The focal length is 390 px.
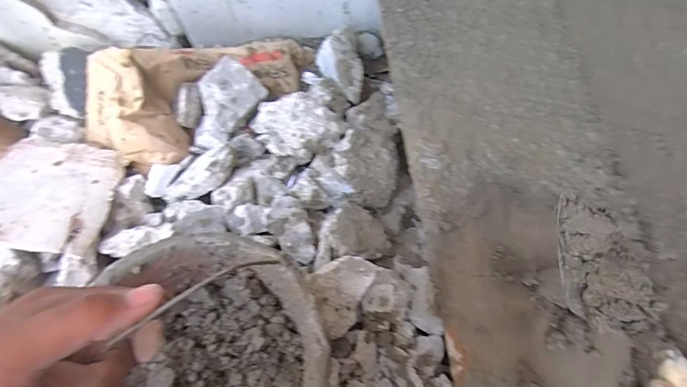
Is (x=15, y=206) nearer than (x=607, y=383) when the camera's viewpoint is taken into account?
No

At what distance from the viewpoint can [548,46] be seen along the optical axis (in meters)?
0.704

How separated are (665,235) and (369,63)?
691 millimetres

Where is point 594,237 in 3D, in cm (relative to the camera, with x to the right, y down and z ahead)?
(22.3, 3.9, 35.0)

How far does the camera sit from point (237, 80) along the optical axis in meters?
0.747

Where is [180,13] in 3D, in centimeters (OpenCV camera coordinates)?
(-35.6, -39.3, 85.8)

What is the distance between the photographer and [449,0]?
2.461 ft

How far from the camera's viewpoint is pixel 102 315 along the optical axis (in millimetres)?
168

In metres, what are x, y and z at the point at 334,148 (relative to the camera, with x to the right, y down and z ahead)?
(-0.017, -0.083, 0.721)

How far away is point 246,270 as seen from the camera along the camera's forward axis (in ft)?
1.386

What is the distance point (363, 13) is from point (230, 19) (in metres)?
0.303

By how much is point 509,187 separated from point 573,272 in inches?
11.00

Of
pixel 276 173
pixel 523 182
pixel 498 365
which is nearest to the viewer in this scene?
pixel 498 365

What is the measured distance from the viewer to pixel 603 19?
60.5 cm

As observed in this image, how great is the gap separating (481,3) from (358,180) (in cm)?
42.1

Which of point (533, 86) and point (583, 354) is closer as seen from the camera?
point (583, 354)

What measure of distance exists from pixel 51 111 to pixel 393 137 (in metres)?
0.703

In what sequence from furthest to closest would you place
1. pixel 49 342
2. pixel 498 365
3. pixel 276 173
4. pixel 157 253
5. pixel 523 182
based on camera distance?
pixel 276 173 → pixel 523 182 → pixel 498 365 → pixel 157 253 → pixel 49 342

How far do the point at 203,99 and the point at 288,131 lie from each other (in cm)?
18.7

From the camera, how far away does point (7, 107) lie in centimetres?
78.4

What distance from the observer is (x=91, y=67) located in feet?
2.247

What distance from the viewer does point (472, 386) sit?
1.762ft
